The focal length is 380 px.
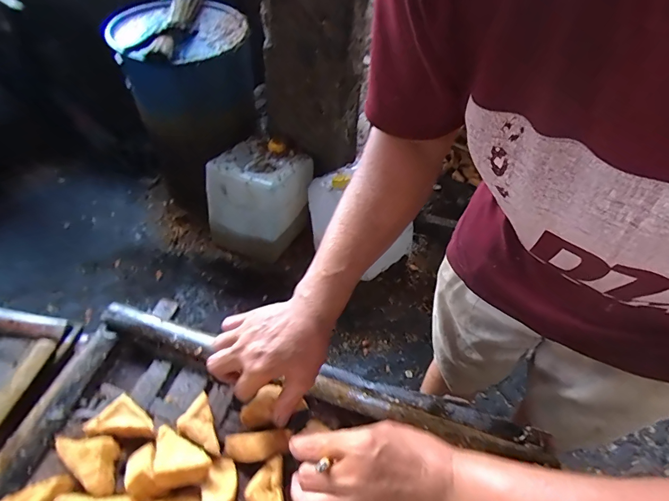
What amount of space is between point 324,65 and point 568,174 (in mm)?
935

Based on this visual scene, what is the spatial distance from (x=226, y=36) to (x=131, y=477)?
43.22 inches

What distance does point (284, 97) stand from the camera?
44.63 inches

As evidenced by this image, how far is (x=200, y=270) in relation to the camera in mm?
1204

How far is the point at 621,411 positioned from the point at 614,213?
0.43 m

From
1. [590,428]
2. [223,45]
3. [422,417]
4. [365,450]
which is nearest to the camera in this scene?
[365,450]

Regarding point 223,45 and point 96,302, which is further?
point 96,302

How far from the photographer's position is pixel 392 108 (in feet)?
1.13

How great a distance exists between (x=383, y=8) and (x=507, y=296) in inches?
15.88

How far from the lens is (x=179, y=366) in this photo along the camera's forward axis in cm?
49.2

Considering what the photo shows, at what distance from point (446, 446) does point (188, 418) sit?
26.9 cm

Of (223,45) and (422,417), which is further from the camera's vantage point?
(223,45)

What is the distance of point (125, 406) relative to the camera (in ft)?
1.38

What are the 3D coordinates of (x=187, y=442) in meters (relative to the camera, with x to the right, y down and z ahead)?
(-0.153, 0.200, 0.395)

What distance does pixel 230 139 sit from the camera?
1516 mm

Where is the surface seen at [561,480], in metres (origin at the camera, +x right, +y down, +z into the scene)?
(0.163, 0.165, 0.272)

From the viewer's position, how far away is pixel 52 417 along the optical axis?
41.9cm

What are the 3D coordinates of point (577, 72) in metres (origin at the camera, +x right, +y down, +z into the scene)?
(0.124, -0.090, 0.193)

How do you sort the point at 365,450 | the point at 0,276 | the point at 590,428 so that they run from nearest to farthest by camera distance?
the point at 365,450 → the point at 590,428 → the point at 0,276

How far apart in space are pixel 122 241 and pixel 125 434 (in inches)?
40.11

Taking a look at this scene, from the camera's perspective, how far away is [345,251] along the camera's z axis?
1.305 feet

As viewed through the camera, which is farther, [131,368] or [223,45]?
[223,45]

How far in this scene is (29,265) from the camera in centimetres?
118.3
